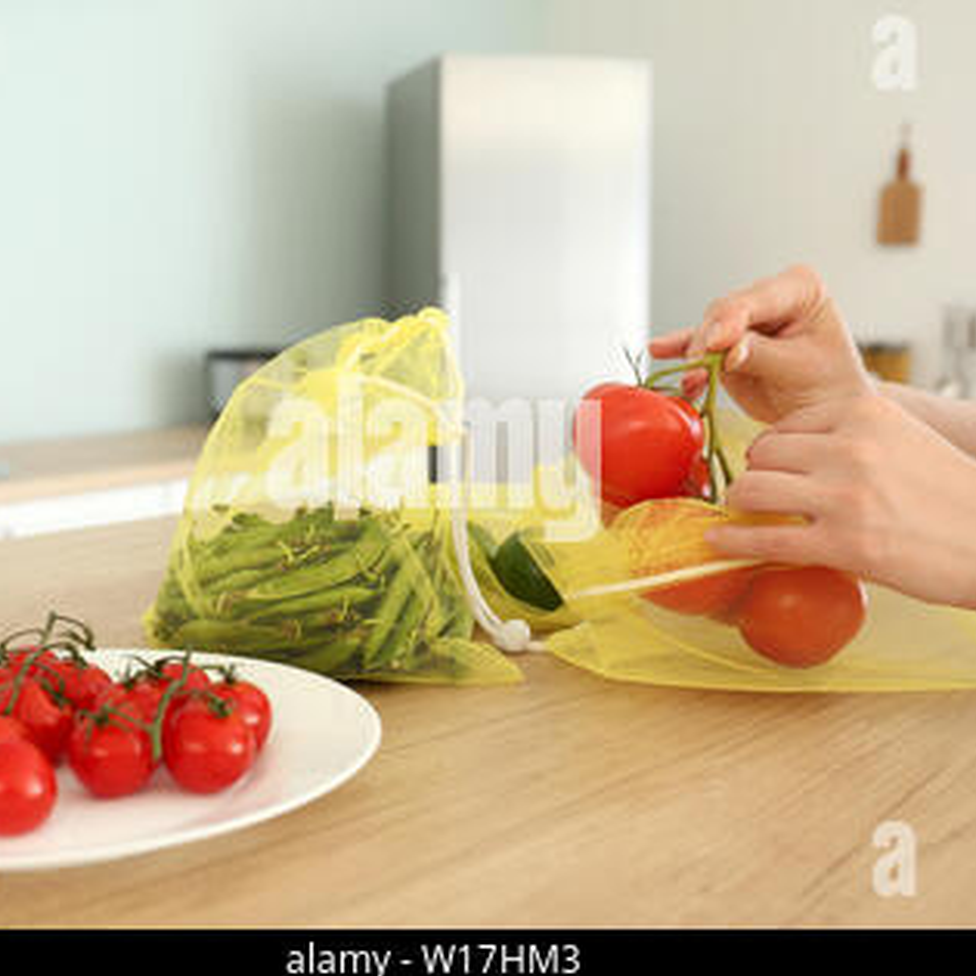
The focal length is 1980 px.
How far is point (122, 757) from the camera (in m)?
0.810
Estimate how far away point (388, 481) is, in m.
0.932
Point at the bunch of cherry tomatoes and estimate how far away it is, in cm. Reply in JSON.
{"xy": [75, 726], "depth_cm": 82.1}
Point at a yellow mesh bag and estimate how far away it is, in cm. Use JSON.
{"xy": [717, 649], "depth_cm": 94.5}
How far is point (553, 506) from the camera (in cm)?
99.3
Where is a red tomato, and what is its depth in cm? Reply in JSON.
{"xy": [800, 615], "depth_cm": 91.9}
